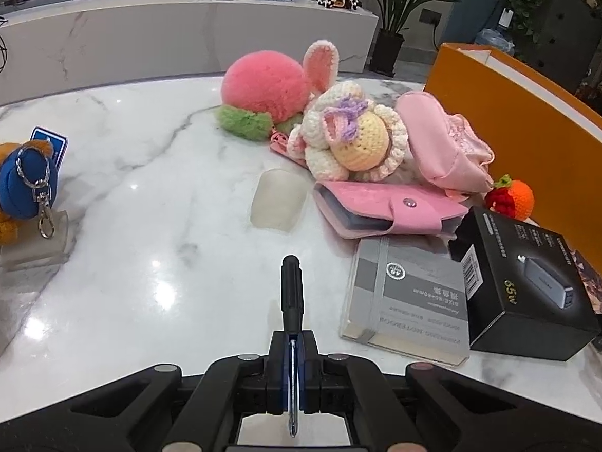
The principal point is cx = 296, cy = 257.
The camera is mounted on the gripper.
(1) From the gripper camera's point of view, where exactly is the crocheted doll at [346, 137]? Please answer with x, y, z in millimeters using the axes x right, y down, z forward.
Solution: 37, -83, 268
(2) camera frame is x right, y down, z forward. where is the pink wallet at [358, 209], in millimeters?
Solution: 41, -28, 252
